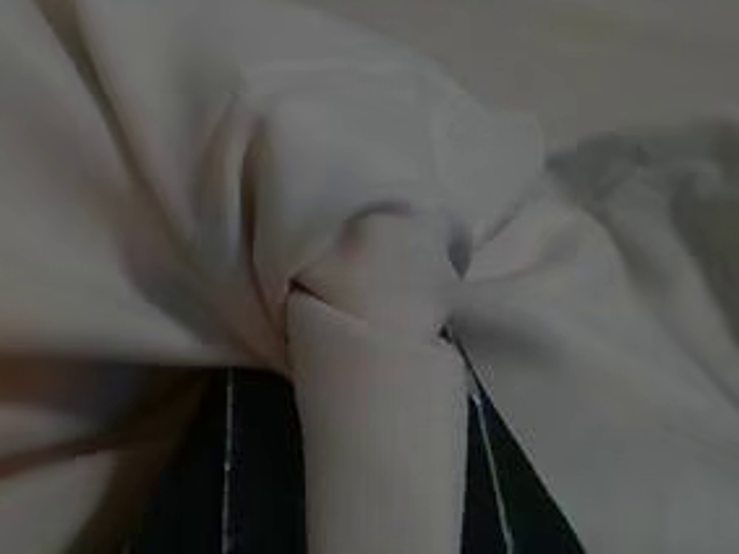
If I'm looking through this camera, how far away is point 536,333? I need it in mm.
119 millimeters
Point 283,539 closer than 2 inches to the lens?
no
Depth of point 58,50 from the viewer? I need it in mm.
107 millimeters
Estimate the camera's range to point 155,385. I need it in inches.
3.8 inches
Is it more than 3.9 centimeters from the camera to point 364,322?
yes
